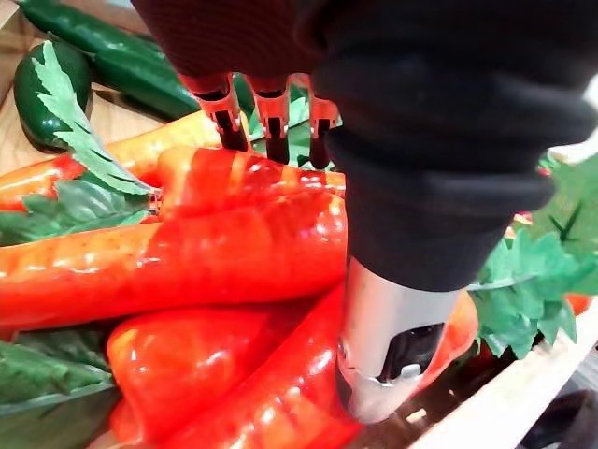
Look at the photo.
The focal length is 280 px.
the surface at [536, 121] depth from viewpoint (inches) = 1.7
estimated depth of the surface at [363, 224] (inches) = 2.4
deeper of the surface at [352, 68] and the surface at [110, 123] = surface at [110, 123]
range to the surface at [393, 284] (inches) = 2.5
